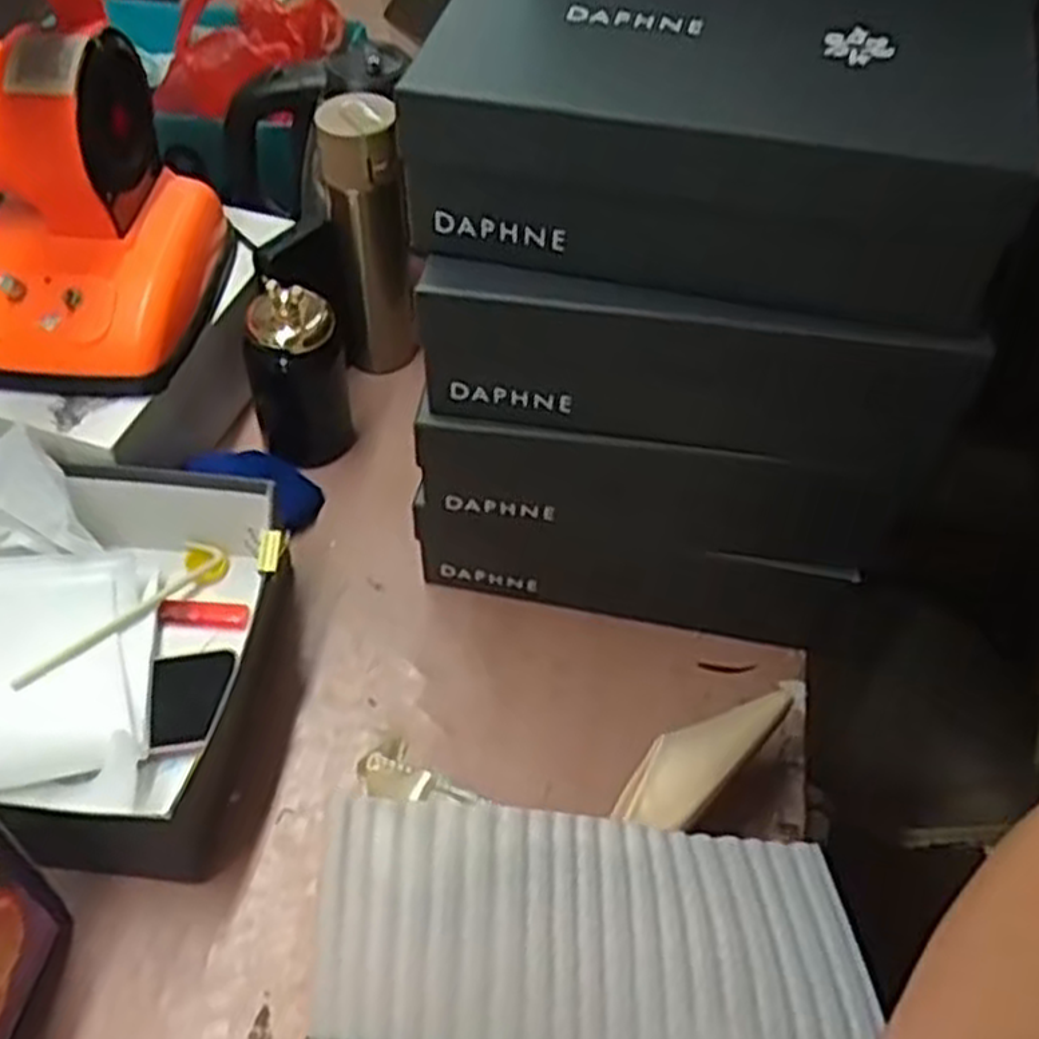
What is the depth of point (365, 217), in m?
0.83
